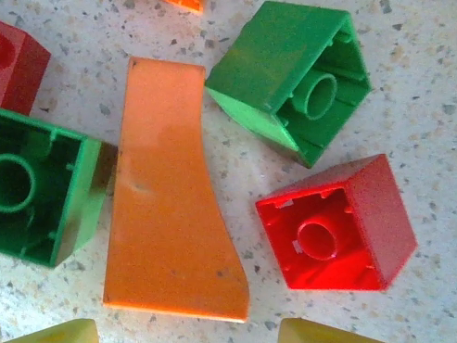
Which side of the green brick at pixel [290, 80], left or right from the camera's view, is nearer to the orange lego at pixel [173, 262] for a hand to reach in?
Left.
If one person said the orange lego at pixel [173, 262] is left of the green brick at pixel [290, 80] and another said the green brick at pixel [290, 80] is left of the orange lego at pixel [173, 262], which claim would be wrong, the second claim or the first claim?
The second claim.
